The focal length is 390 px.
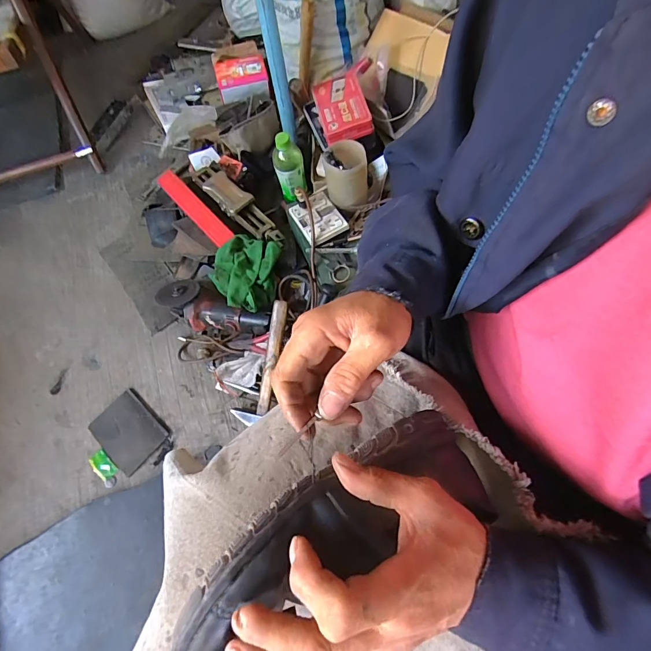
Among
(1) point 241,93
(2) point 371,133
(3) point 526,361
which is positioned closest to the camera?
(3) point 526,361

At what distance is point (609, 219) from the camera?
190 mm

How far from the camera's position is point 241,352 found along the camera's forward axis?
2.658ft

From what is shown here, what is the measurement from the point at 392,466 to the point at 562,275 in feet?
0.55

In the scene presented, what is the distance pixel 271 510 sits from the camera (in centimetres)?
23.7

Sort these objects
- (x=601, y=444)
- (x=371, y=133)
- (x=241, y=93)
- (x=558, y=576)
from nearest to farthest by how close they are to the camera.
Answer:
(x=558, y=576) < (x=601, y=444) < (x=371, y=133) < (x=241, y=93)

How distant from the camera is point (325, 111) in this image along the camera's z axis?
779 mm

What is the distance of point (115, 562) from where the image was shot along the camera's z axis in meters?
0.66

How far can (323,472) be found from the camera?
0.27 metres

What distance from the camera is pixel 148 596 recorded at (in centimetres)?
63.9

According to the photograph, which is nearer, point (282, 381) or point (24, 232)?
point (282, 381)

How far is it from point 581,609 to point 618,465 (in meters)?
0.09

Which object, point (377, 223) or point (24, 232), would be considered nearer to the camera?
point (377, 223)

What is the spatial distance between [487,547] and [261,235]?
2.414 feet

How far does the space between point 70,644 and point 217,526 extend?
56.4cm

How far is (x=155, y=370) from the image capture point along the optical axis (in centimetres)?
84.1

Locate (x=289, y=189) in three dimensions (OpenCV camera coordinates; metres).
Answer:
(-0.080, -0.305, 0.865)

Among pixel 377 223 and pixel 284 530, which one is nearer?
pixel 284 530

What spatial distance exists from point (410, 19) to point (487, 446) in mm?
876

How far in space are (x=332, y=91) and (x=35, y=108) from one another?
0.93m

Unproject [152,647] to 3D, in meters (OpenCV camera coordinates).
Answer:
(-0.123, 0.229, 0.275)

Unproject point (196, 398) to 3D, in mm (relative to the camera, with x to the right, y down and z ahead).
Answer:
(-270, 152, 807)

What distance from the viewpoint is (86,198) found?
3.427 feet
